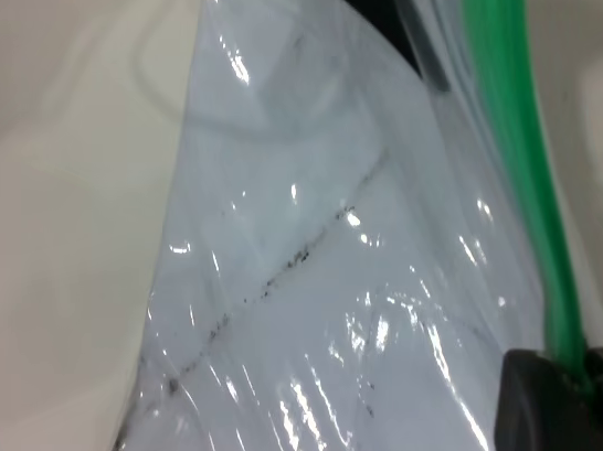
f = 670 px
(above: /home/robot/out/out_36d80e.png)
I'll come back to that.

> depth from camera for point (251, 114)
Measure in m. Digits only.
0.310
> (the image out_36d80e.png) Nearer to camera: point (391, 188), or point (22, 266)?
point (391, 188)
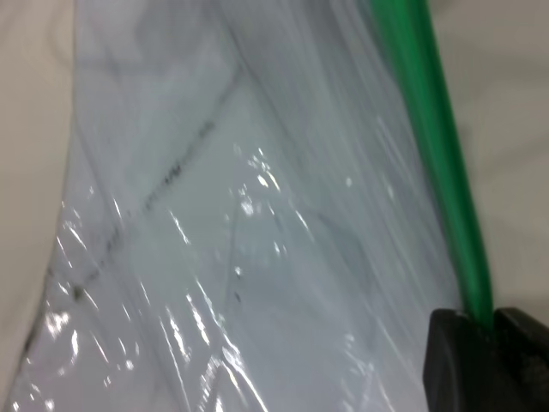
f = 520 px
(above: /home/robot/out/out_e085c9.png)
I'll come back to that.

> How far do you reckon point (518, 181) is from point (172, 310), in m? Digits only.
0.156
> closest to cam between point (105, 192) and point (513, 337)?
point (513, 337)
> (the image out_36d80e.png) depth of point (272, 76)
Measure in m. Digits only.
0.308
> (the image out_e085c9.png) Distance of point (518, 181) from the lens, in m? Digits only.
0.193
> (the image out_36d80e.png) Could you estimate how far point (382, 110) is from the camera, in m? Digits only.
0.275
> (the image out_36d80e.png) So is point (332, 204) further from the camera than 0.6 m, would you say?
No.
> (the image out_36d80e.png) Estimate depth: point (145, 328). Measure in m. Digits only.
0.295
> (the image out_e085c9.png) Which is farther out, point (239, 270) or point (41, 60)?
point (41, 60)
